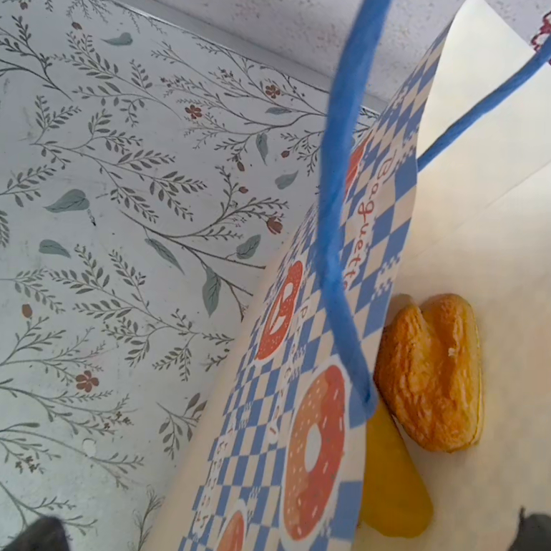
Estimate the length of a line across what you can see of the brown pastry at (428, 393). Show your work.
Real span: about 10.1 cm
Edge pixels: (424, 303), (431, 450)
Apparent span = sqrt((431 - 424)^2 + (450 - 303)^2) = 147 px
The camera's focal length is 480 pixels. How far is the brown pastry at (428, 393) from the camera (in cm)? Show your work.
Depth = focal length * real span / apparent span = 480 * 10.1 / 147 = 33.0 cm
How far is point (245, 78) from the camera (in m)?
0.497
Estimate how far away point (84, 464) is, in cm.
32.7
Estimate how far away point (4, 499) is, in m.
0.304
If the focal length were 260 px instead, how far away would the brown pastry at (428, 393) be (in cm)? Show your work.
Depth = focal length * real span / apparent span = 260 * 10.1 / 147 = 17.9 cm
